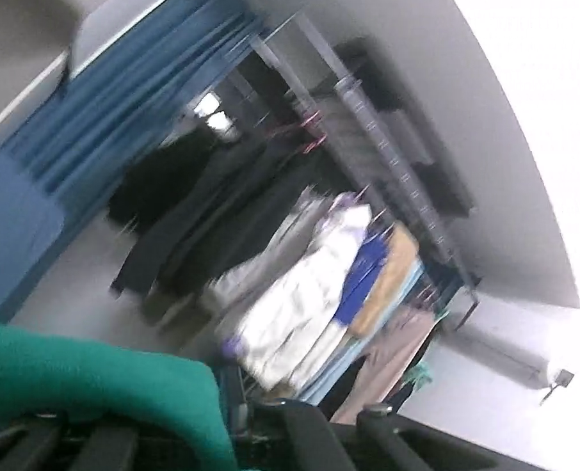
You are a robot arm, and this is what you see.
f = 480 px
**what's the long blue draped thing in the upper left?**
a curtain

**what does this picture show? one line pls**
A tilted view of a clothes rack full of hanging garments in a pale-walled room, with green material in the foreground.

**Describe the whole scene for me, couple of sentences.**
A tilted, slightly blurry indoor view of clothes hanging from a metal rail, in black, white, blue, tan and pinkish tones. A blue curtain hangs at the upper left and plain pale walls are on the right. Green material and some dark parts fill the bottom edge, close to the camera.

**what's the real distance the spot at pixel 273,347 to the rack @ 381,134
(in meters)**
Approximately 1.08 metres.

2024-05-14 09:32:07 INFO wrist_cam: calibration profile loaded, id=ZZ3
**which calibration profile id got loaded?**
ZZ3

